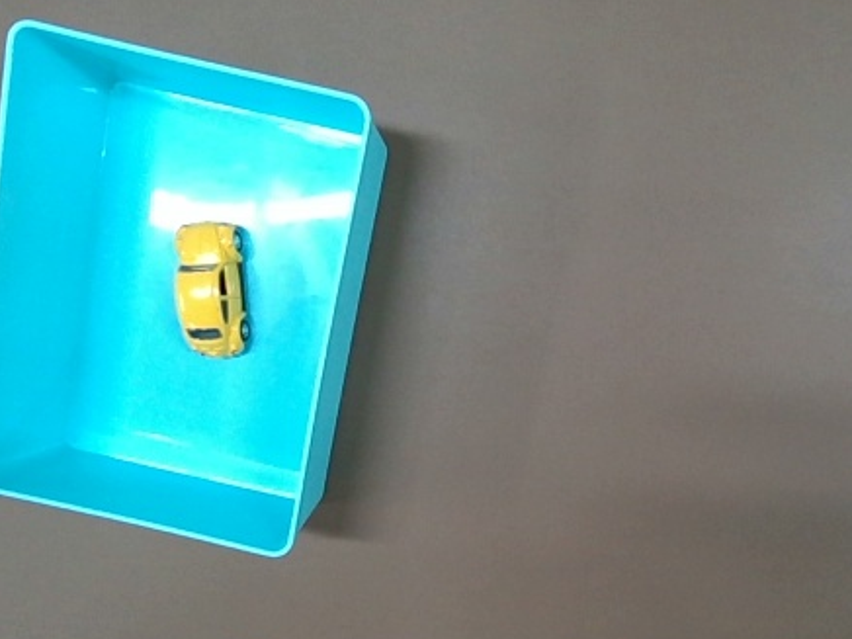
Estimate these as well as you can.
Q1. If this photo were printed on thin paper and viewed from the back against a light, which side would the yellow beetle car be on, right or left?
A1. right

Q2. With x growing to the right, is centre_x minus the yellow beetle car's x greater than zero?
A2. yes

